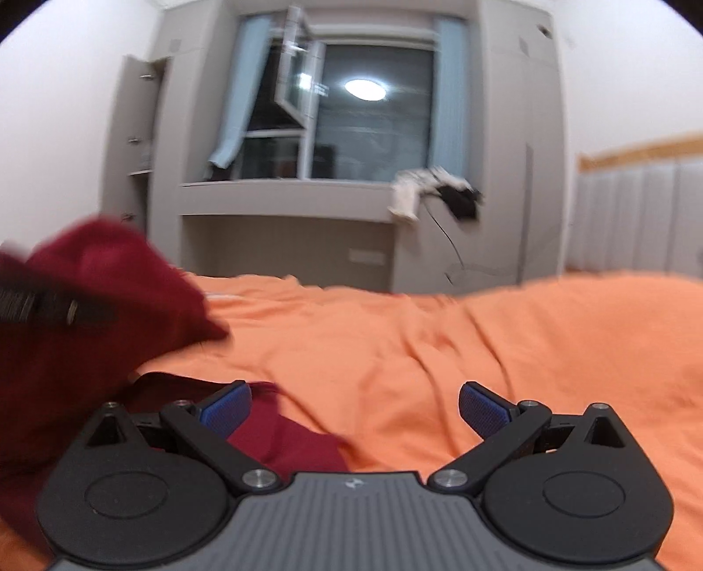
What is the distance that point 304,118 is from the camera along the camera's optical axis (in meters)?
2.158

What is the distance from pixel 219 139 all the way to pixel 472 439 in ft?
8.081

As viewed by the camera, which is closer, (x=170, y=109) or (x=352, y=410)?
(x=352, y=410)

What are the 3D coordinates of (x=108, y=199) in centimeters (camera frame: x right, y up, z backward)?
(-164.4, 70.3, -163.2)

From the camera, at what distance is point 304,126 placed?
217.7 cm

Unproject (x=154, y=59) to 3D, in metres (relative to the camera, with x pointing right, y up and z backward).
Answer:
(-1.460, 1.779, -1.513)

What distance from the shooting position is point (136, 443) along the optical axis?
59 millimetres

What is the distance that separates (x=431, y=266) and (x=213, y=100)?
1888 mm

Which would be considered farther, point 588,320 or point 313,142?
point 313,142

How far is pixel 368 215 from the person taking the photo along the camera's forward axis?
1.724m

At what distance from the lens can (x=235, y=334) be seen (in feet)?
1.640

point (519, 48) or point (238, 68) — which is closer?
point (519, 48)

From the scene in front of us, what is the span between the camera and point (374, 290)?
2320mm

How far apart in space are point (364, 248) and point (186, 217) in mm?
1233

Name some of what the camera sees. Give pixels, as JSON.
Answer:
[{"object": "dark window", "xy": [374, 110]}]

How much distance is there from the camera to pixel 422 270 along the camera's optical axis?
175.7 cm

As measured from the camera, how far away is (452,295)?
1771 millimetres

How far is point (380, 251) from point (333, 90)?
4.672 feet
